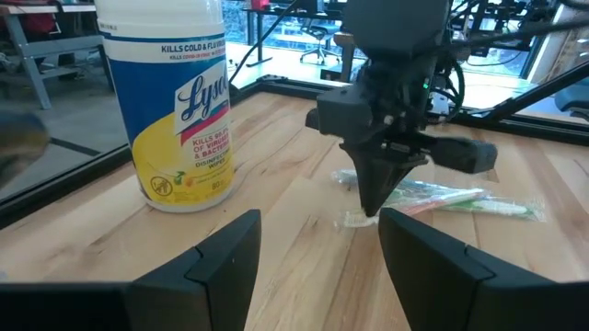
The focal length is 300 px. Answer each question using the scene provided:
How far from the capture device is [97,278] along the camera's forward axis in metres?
0.252

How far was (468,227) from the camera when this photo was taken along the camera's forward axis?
1.085 ft

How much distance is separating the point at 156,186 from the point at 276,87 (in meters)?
0.480

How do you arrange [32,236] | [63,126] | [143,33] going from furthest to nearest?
[63,126]
[32,236]
[143,33]

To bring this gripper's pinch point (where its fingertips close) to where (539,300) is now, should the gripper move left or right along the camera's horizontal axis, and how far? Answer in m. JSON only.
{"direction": "right", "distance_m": 0.027}

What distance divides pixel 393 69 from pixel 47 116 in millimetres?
3525

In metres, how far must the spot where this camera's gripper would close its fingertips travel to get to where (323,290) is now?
0.167

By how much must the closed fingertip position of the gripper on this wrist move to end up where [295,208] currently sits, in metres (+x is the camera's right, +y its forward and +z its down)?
(-0.011, 0.237, 0.027)

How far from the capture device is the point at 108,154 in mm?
404

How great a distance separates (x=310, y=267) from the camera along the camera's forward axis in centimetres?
27.3

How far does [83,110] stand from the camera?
9.582 ft

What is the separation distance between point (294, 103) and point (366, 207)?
41.0 centimetres

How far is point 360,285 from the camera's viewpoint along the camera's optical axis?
0.258m

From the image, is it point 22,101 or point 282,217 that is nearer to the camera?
point 282,217

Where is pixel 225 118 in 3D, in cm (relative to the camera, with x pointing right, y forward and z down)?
(-7.4, 31.3, -5.3)

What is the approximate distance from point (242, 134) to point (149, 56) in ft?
0.906

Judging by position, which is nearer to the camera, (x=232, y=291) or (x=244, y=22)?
(x=232, y=291)

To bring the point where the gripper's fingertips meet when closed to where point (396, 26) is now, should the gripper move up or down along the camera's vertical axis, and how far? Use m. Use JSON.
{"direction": "up", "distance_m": 0.111}

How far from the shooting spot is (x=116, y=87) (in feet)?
0.878

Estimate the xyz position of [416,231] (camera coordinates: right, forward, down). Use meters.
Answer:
(0.034, 0.084, 0.018)

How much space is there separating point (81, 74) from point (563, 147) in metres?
4.551

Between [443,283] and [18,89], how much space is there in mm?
4490

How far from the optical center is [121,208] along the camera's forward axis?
0.332 meters

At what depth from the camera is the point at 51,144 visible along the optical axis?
231.7 centimetres

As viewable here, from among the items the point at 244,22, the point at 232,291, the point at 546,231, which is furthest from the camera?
the point at 244,22

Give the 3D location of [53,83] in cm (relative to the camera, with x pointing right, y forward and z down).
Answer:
(-292.8, 355.5, -102.8)

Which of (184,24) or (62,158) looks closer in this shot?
(184,24)
